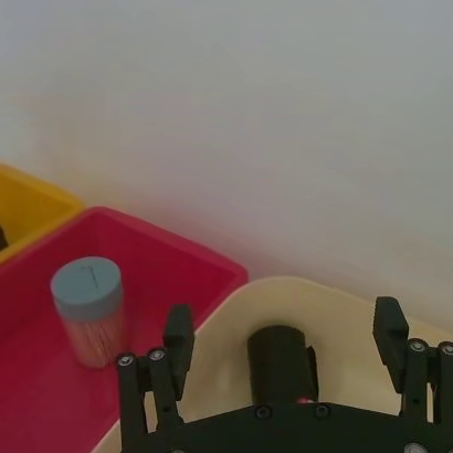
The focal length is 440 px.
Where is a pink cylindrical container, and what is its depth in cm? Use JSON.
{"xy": [87, 287], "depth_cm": 31.4}
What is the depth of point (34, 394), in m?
0.330
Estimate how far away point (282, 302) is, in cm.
35.6
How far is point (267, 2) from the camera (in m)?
0.300
